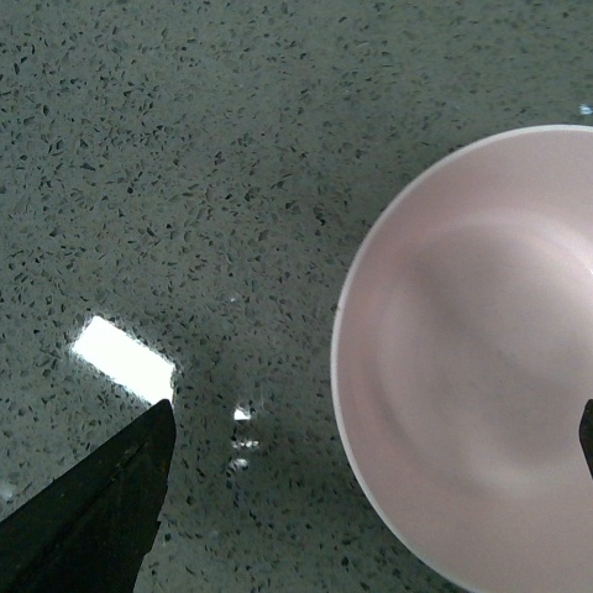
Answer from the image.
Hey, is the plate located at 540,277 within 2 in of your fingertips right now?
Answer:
no
